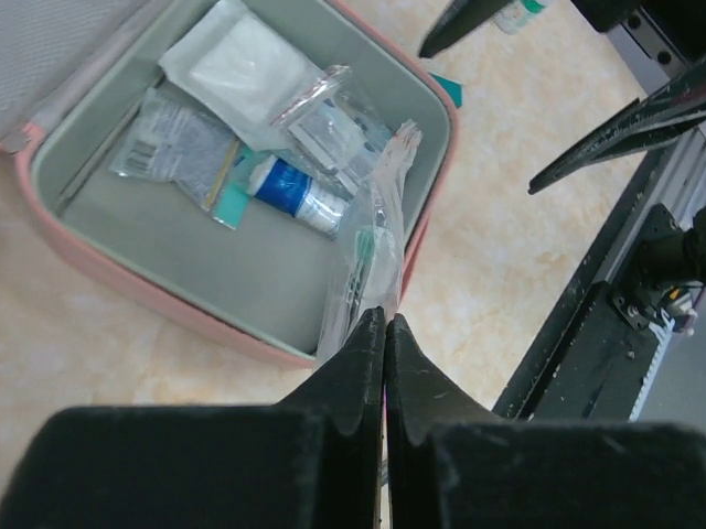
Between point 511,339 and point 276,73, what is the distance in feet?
1.093

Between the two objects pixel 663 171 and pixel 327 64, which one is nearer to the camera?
pixel 327 64

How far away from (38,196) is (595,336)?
53.0cm

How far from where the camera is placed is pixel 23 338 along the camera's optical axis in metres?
0.309

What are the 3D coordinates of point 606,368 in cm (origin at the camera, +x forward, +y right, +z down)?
(52.1, 28.8, 11.9)

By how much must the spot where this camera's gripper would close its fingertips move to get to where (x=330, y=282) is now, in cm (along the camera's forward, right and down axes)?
(24.0, -2.7, -0.5)

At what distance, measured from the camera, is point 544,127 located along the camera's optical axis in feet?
1.876

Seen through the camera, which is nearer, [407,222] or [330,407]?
[330,407]

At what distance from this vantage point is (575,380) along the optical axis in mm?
499

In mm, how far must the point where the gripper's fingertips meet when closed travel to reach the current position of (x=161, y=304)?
206

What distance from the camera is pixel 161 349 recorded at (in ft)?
1.116

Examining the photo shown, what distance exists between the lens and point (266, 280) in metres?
0.375

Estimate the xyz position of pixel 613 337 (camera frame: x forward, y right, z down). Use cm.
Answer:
(53.8, 30.6, 8.6)

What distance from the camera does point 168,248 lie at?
34.9 centimetres

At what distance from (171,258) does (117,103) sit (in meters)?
0.108

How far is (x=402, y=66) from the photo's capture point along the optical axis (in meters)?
0.385

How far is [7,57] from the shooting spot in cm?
27.3

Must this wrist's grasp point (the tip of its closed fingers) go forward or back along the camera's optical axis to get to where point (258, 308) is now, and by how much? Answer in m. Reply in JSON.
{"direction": "forward", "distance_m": 0.218}

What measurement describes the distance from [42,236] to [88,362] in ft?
0.290

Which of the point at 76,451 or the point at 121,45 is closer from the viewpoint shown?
the point at 76,451

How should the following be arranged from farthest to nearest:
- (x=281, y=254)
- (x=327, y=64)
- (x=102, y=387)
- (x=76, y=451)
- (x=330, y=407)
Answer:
(x=327, y=64), (x=281, y=254), (x=102, y=387), (x=330, y=407), (x=76, y=451)

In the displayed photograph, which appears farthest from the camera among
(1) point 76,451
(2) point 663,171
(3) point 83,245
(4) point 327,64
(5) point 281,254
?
(2) point 663,171

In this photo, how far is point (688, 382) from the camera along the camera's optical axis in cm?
58.1

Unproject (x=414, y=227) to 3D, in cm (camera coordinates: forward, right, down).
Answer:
(35.7, 4.6, -2.8)

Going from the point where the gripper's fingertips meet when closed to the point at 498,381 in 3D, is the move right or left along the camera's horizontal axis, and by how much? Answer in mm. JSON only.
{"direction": "right", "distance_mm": 133}

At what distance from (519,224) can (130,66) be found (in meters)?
0.395

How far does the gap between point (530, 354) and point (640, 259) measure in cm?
22.5
